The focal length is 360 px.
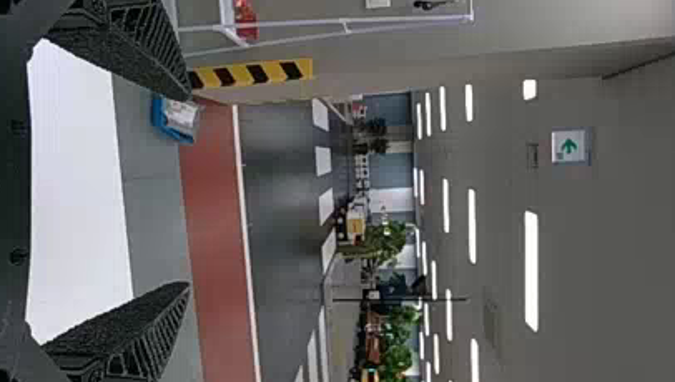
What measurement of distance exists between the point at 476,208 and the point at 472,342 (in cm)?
253.4

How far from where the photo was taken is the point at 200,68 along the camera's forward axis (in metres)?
1.964

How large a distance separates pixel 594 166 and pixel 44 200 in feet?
10.477

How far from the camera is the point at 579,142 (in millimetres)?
2641

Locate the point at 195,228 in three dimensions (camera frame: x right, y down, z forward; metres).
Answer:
(-0.913, 0.240, 2.295)

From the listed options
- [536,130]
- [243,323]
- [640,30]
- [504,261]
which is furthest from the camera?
[504,261]

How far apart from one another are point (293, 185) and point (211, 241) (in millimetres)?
2461

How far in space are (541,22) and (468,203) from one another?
514.8 centimetres

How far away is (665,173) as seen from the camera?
201.0 centimetres

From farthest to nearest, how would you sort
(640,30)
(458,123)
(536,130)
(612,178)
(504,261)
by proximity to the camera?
(458,123) → (504,261) → (536,130) → (612,178) → (640,30)

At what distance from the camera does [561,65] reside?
2087 millimetres

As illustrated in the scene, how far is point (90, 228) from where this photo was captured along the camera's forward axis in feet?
1.308

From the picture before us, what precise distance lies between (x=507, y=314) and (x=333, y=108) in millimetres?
6564

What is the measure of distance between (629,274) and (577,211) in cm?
69.9

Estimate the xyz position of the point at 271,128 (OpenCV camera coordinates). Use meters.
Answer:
(-0.742, -0.704, 4.056)

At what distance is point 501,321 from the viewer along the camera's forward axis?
4.968m

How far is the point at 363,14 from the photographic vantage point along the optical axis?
184.7cm

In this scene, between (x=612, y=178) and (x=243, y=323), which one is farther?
(x=243, y=323)

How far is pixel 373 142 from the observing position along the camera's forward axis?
1155.1 cm

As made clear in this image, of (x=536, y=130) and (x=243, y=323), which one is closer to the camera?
(x=243, y=323)

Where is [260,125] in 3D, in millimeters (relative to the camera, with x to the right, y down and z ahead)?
(-783, -664, 3632)

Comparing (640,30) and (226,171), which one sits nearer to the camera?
(640,30)

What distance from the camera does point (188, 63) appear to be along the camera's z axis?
1969 millimetres
